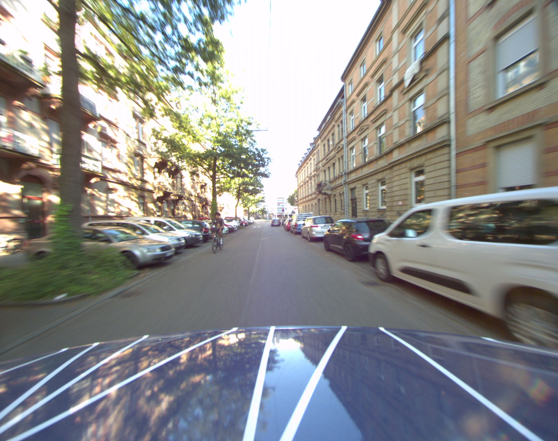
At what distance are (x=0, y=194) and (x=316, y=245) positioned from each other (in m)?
15.4

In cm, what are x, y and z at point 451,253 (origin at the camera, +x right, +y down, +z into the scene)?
(249, 48, 314)

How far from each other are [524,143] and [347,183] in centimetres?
1372

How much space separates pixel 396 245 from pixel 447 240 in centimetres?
105

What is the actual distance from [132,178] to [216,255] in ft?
45.8

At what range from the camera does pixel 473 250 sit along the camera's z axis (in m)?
2.86

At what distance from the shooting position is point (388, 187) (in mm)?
14027

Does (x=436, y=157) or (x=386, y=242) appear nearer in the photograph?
(x=386, y=242)

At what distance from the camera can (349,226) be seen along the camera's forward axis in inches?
296

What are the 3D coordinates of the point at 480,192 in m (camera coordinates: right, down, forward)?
(7.49, -1.03, 8.08)

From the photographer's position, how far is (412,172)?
11.7 metres

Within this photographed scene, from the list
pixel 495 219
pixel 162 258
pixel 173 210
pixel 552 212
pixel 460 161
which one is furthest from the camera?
pixel 173 210

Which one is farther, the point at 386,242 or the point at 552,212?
the point at 386,242

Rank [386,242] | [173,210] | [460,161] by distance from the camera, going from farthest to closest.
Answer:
[173,210], [460,161], [386,242]

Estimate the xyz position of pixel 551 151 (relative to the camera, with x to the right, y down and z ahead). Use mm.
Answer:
(7629, -1928, 6141)

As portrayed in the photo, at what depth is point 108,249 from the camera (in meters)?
6.41

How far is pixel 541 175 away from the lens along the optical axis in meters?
6.34

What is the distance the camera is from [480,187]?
8094mm

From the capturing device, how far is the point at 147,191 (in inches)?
800

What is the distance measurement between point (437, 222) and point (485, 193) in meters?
6.82

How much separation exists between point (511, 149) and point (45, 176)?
20700 mm

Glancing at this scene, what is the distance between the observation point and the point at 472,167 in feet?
27.5
